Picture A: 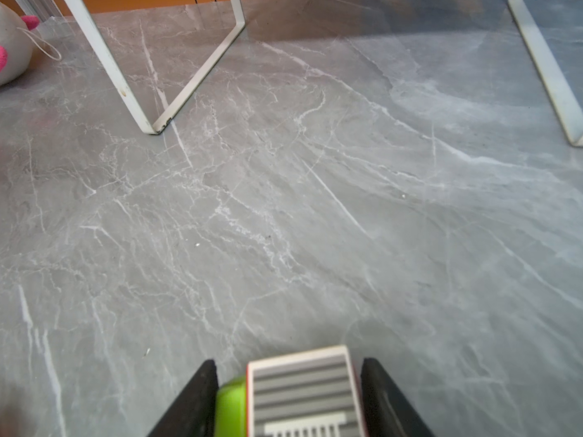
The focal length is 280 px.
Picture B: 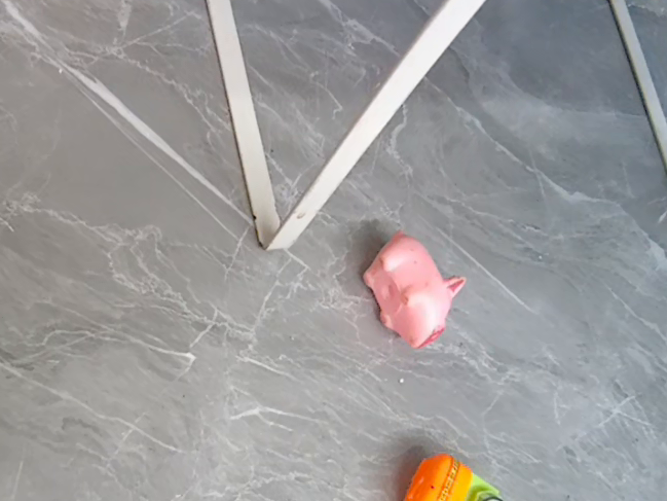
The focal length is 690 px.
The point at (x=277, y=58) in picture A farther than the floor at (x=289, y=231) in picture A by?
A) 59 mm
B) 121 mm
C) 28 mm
B
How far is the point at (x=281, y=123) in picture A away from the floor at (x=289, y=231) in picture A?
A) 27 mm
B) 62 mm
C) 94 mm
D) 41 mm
C
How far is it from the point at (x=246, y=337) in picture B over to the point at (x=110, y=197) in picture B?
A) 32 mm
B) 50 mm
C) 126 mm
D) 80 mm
D
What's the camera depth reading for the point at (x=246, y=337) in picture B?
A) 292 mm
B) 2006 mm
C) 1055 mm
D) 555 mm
A
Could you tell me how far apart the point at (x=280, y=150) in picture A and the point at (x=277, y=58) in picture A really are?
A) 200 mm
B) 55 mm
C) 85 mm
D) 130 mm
D
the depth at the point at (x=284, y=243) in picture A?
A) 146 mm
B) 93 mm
A
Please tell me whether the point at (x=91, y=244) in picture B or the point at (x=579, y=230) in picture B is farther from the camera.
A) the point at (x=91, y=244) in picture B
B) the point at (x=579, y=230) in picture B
B
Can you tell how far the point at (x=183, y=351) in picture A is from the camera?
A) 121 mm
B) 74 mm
A
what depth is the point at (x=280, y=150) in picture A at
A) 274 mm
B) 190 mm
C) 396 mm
B
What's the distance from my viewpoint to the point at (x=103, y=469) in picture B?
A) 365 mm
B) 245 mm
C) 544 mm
B
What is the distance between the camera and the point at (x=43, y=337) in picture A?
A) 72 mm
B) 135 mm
B
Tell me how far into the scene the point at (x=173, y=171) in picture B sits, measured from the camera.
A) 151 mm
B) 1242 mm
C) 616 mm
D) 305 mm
D
